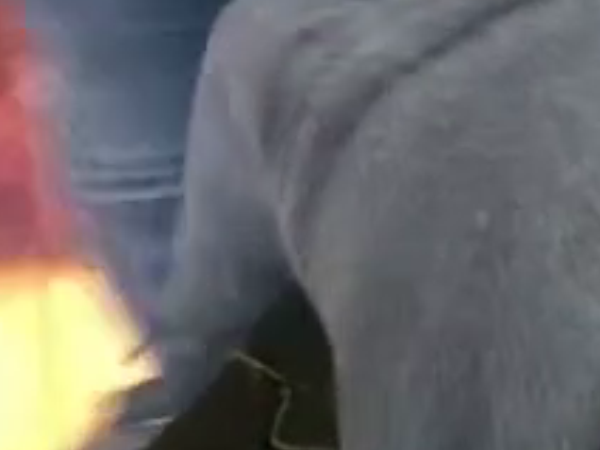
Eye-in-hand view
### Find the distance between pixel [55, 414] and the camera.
0.397 metres

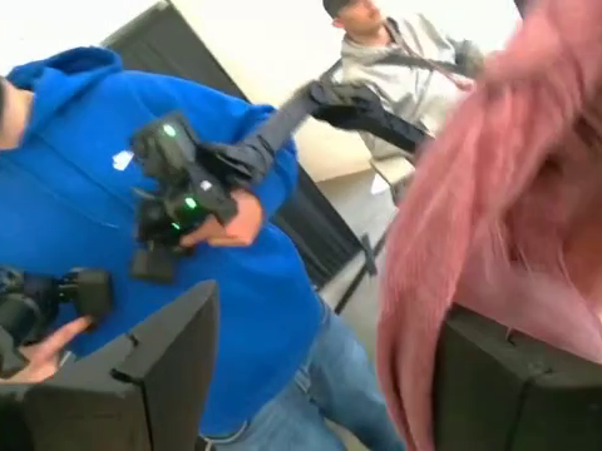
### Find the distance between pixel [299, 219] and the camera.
2.580 metres

